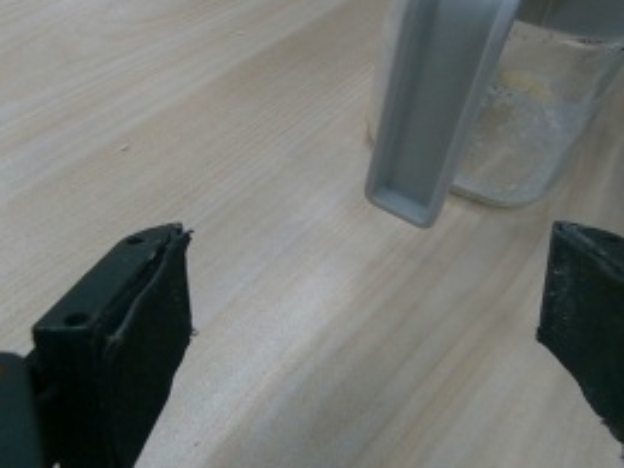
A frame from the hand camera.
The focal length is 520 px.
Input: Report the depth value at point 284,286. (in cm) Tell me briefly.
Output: Somewhere near 15.8 cm.
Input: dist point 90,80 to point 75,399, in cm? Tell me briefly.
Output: It's about 17.7 cm.
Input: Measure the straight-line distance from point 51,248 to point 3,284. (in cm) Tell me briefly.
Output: My estimate is 1.6 cm.
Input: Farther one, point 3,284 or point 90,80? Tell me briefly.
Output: Point 90,80 lies farther out.
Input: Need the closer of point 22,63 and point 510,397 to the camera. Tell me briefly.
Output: Point 510,397 is closer to the camera.
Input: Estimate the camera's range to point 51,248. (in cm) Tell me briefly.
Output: Looks like 16.1 cm.
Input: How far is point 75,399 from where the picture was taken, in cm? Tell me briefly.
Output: Looks like 6.8 cm.
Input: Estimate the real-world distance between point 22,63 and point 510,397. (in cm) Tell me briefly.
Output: I get 22.2 cm.
